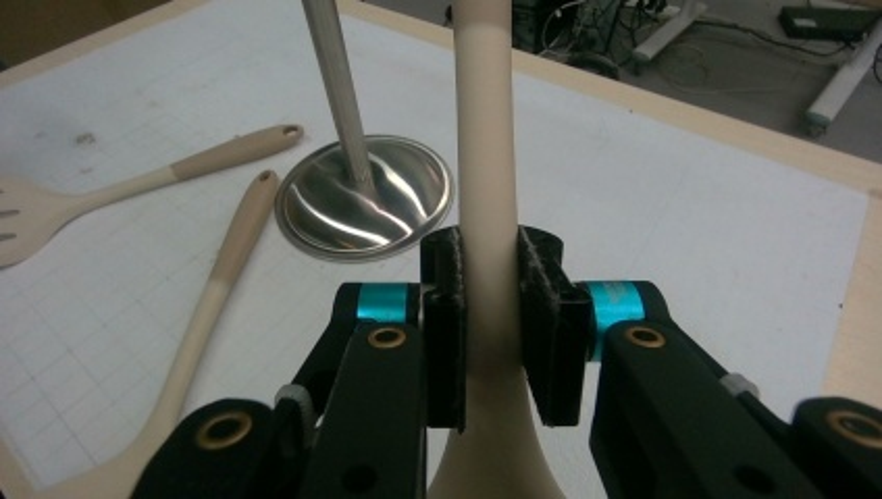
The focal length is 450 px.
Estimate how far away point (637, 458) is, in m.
0.062
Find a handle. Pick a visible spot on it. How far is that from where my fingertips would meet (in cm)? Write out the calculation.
Where the fingertips would meet: at (477, 274), depth ≈ 11.2 cm
Handle: at (248, 148), depth ≈ 40.1 cm
Forward = object depth − fingertip depth = 40.1 − 11.2 = 28.9 cm
Right of the fingertips ≈ -18.1 cm
Down from the fingertips ≈ -9.5 cm
Total distance = √(forward² + right² + down²) = √(28.9² + (-18.1)² + (-9.5)²) = 35.4 cm
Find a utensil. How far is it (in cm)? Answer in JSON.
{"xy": [105, 475], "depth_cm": 23.9}
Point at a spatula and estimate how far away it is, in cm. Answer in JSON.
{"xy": [38, 211], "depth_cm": 35.9}
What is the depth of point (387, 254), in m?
0.334
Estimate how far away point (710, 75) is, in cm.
158.7
